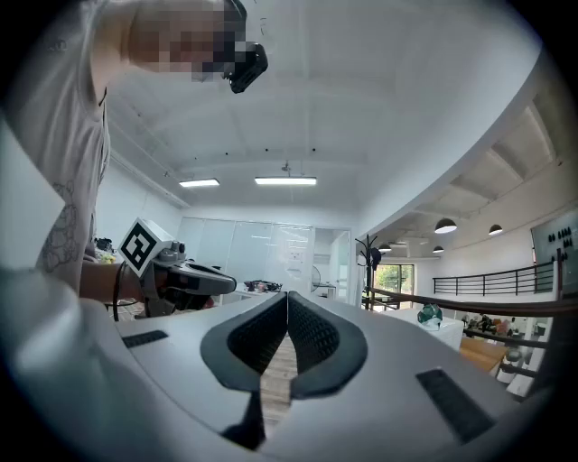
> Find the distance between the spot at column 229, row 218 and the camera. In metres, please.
3.696 metres
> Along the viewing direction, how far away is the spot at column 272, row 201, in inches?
146.4 inches
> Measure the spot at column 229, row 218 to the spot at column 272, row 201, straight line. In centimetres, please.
131.3 centimetres
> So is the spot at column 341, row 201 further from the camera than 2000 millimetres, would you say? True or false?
True
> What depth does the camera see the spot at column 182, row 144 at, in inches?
102.5 inches
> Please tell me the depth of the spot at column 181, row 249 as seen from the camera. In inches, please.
9.1 inches
